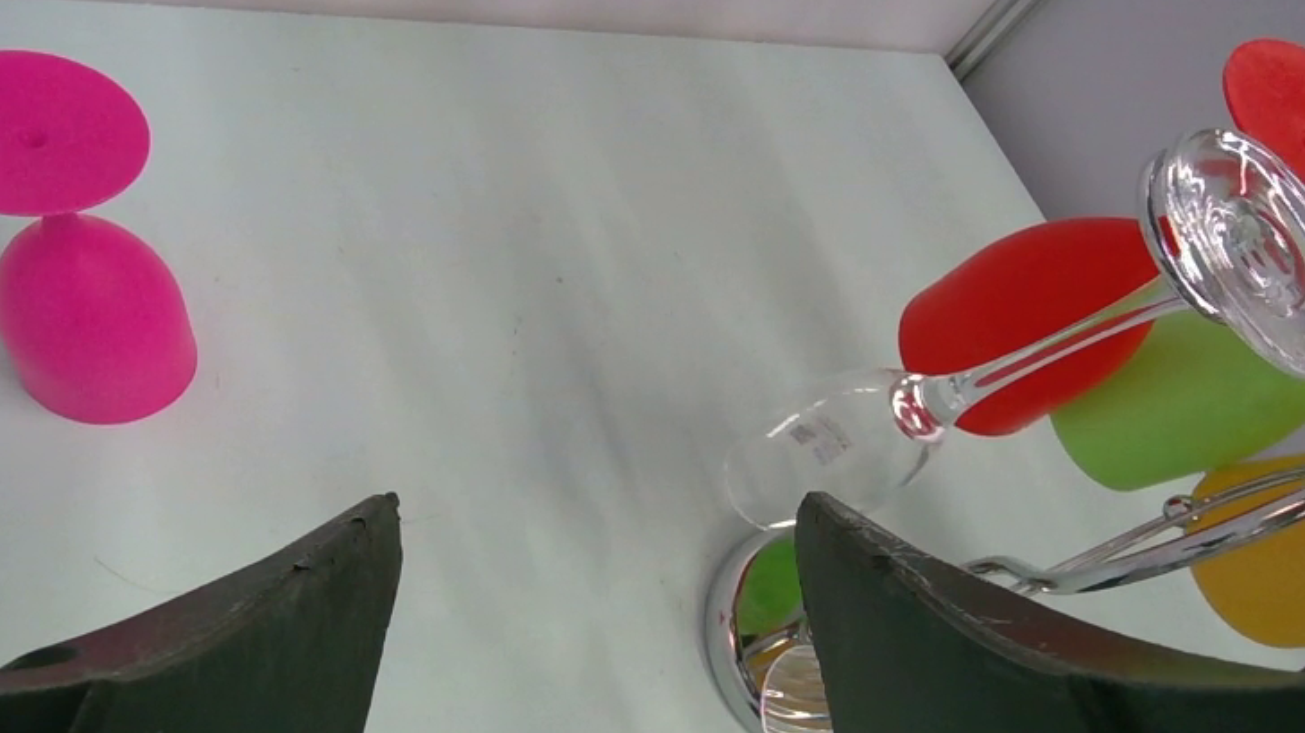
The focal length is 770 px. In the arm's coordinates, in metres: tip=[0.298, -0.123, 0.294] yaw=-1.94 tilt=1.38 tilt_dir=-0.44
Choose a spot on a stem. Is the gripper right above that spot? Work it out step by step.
Stem: pixel (954, 391)
Where the gripper would land: (407, 707)
Offset right in the picture ≈ 0.200 m
Offset up in the picture ≈ 0.115 m
Picture right, in the arm's axes = (cos(yaw), sin(yaw)) = (cos(-1.94), sin(-1.94)) = (-0.361, -0.933)
Picture up, in the arm's axes = (-sin(yaw), cos(yaw)) = (0.933, -0.361)
Move = offset right * picture right + offset up * picture up = 0.200 * (-0.361, -0.933) + 0.115 * (0.933, -0.361) = (0.035, -0.228) m
New position = tip + move = (0.298, -0.123) + (0.035, -0.228) = (0.333, -0.351) m
Length of the move = sqrt(0.035^2 + (-0.228)^2) = 0.231 m
Lined up (within 0.02 m)? 0.231 >= 0.02, so no
